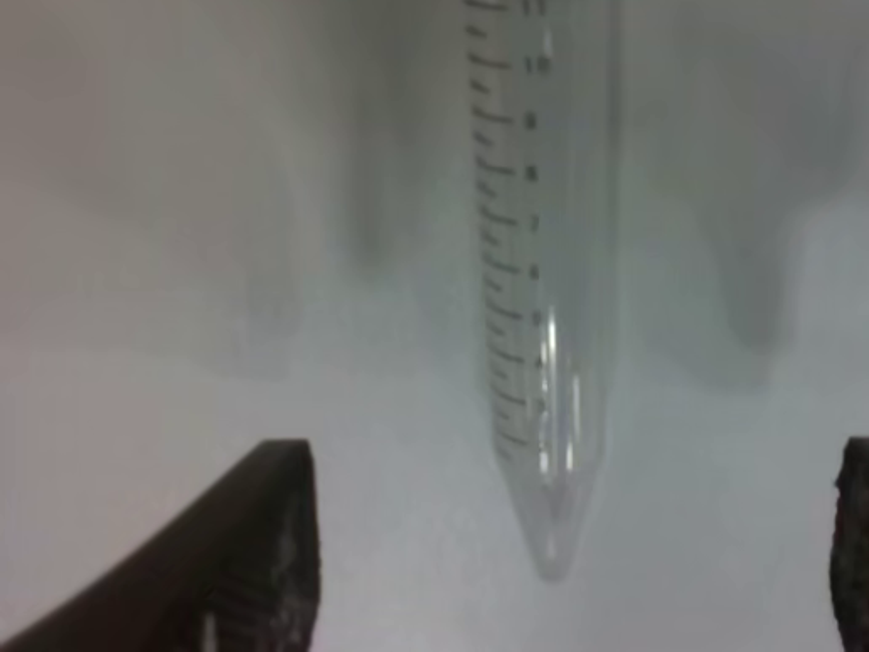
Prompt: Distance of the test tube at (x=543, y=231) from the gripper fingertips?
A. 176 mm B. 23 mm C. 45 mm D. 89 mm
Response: C

